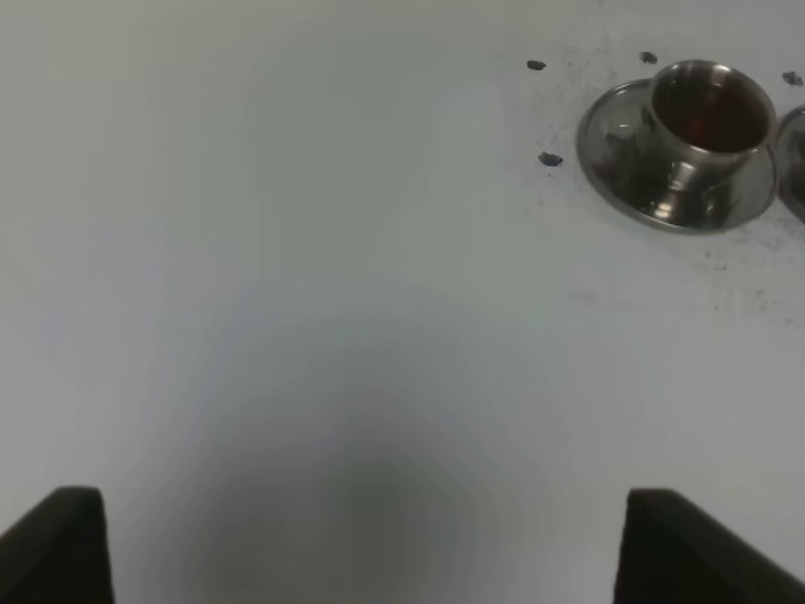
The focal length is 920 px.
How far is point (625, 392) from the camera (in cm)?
37.1
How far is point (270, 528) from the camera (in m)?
0.333
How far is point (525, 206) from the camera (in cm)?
41.7
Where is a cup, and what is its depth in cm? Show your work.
Pixel: (708, 115)
Opposite edges: (696, 190), (717, 64)
Apparent size = √((717 - 696)² + (190 - 64)²) = 128 px
Actual size ≈ 6.1 cm
Depth = focal length · actual size / apparent size = 920 · 6.1 / 128 = 43.8 cm
